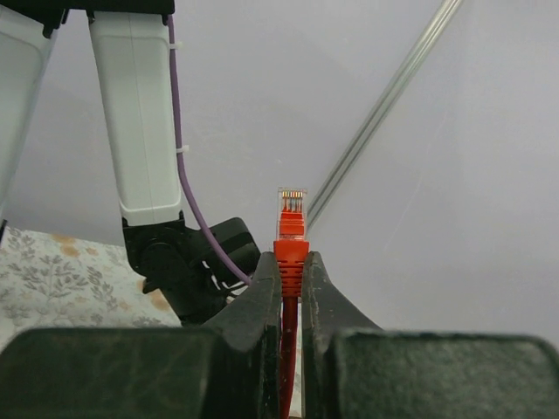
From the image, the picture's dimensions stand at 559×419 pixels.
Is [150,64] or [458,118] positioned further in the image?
[458,118]

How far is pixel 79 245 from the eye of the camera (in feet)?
2.164

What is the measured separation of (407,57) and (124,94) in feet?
2.655

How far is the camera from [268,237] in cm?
101.7

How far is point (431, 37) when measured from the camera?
2.933ft

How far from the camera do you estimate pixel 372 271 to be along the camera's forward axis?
2.946 feet

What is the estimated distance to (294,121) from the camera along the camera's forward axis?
856 mm

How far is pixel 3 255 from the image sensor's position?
544 mm

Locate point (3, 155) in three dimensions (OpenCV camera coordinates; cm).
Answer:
(-21.2, -4.1, 29.7)

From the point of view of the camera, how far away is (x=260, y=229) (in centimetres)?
98.4

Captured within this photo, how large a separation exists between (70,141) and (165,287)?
1.260 feet

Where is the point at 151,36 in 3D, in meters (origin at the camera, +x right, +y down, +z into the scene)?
(-0.097, -0.132, 0.290)

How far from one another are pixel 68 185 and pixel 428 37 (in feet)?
2.784

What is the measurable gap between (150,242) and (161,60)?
0.539 ft

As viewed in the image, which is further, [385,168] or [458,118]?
[385,168]

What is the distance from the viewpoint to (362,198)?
0.960 metres

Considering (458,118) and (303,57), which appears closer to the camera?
(303,57)

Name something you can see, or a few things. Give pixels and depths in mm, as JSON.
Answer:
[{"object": "red network plug", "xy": [291, 236], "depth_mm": 142}]
